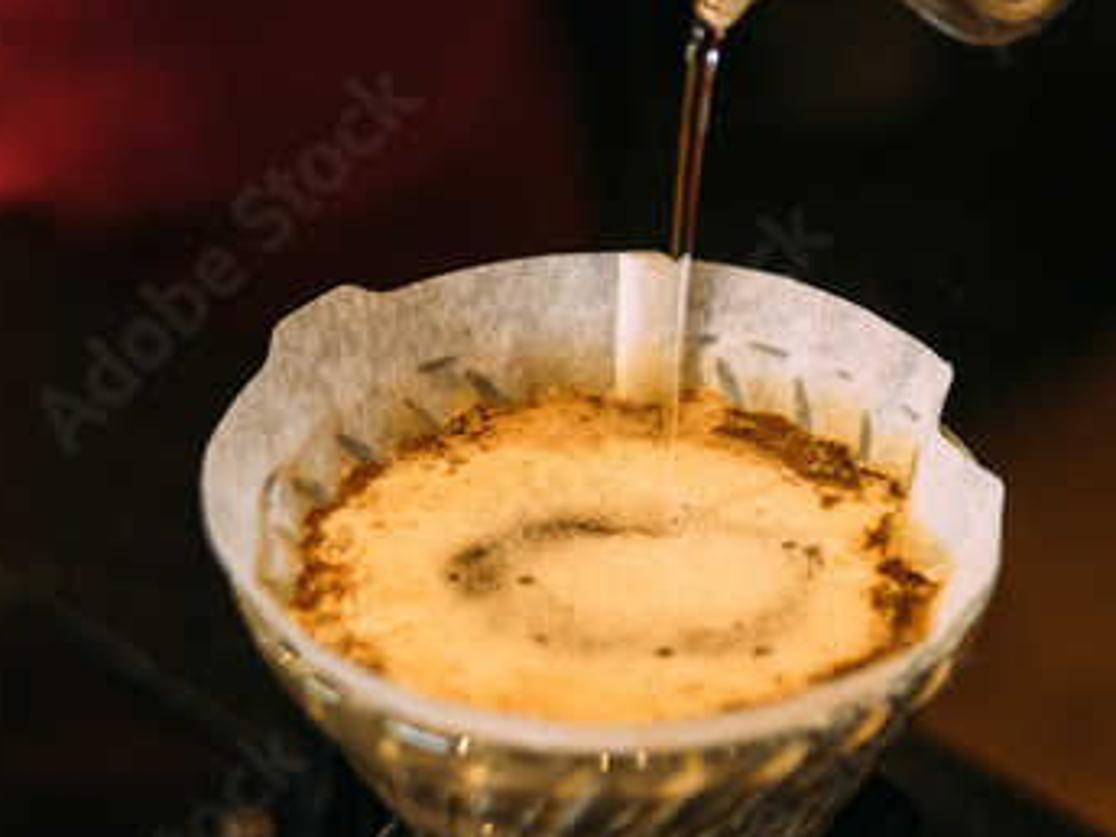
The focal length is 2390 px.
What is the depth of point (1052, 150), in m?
0.478
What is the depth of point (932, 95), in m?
0.483
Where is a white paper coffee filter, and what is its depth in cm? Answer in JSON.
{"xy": [579, 345], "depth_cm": 37.6}
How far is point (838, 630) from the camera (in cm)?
32.9
